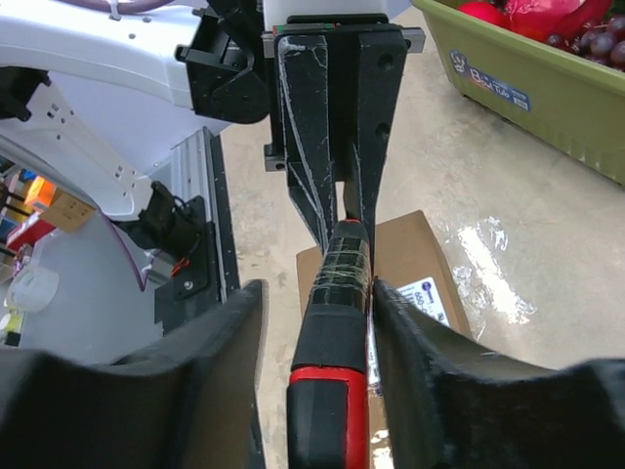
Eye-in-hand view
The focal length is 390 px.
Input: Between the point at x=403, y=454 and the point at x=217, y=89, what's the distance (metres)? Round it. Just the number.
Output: 0.27
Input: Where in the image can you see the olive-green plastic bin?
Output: x=532, y=98
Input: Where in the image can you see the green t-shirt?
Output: Not in view
